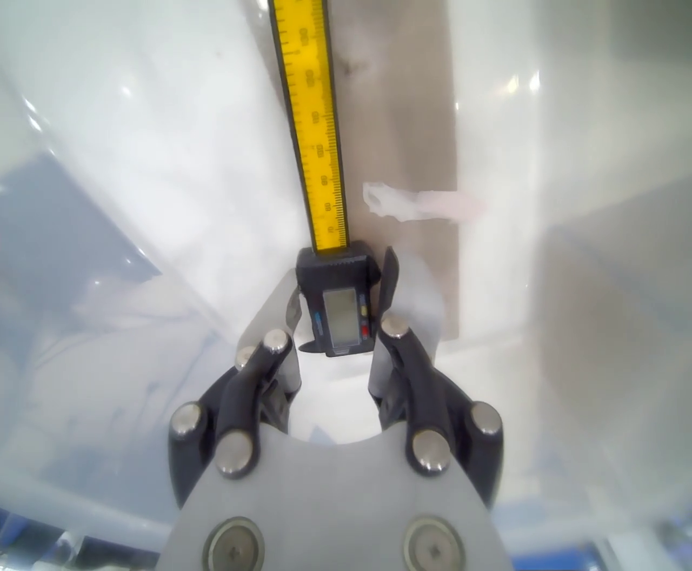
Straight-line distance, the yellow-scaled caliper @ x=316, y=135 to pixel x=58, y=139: 102mm.
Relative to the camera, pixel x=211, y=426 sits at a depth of 69mm.
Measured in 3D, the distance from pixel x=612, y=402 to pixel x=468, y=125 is 180mm.
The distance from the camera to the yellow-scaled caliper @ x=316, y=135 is 84mm.
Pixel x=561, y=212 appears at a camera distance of 109mm.
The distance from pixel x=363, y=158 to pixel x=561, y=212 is 92mm.
